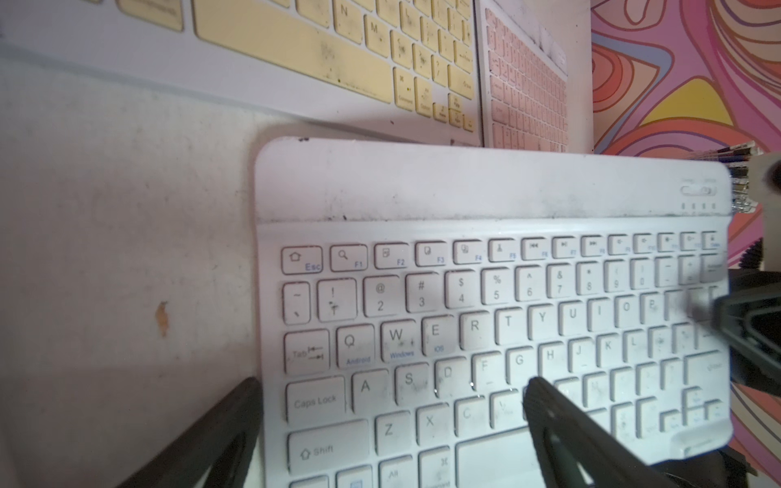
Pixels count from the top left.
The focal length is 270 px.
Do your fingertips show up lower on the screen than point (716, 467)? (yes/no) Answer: No.
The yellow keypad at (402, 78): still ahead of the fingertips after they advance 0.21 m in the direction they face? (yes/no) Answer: No.
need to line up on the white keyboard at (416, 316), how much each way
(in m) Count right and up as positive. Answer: [0.010, 0.011]
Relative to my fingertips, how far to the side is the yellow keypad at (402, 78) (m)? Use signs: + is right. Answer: 0.006
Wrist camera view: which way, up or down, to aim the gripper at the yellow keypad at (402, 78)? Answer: up
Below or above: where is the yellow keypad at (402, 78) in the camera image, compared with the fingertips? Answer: Above.
